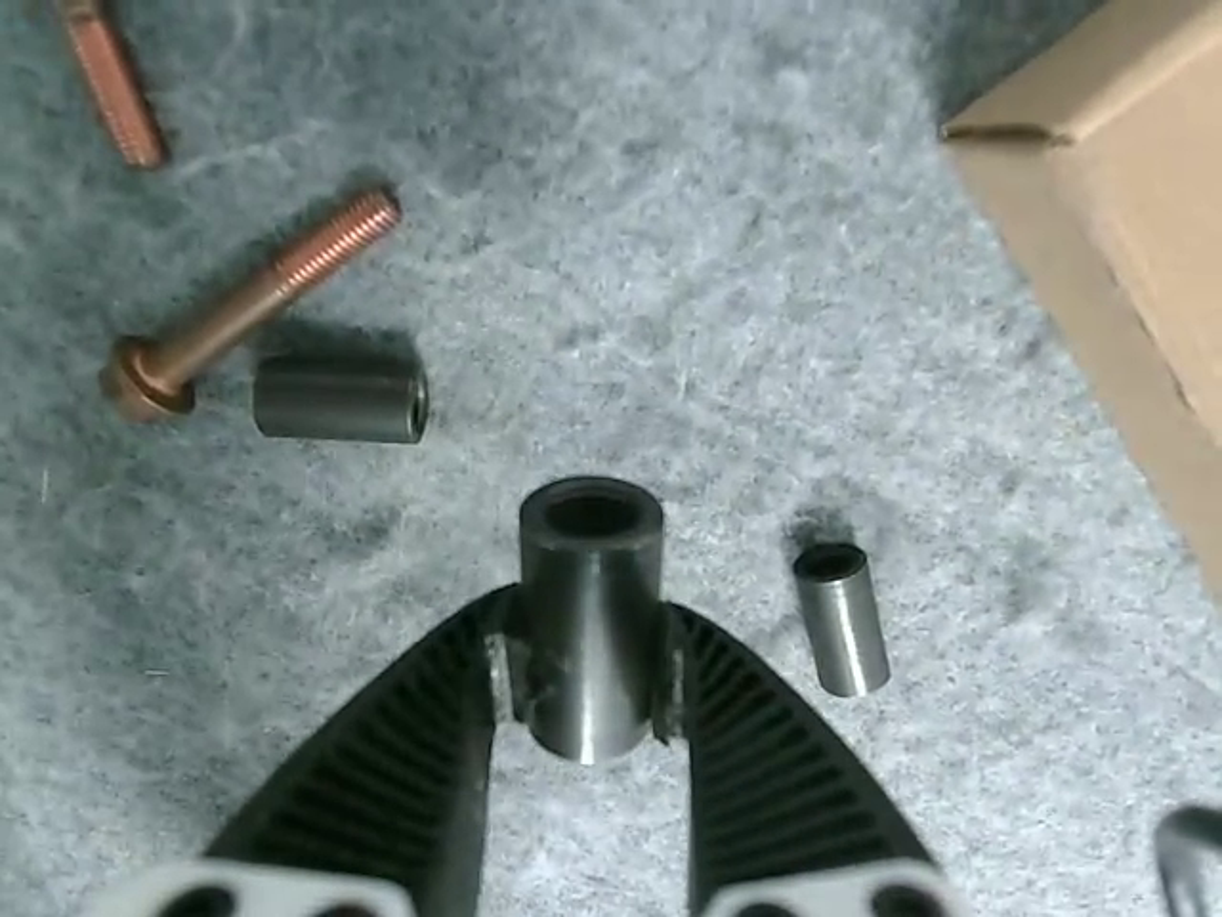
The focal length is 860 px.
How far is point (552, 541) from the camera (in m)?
0.107
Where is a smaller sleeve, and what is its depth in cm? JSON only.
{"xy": [841, 616], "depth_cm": 20.1}
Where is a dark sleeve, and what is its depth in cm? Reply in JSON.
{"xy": [589, 575], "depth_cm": 10.7}
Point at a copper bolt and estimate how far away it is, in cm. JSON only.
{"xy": [251, 308], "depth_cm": 18.4}
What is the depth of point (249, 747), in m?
0.230
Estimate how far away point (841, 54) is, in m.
0.174
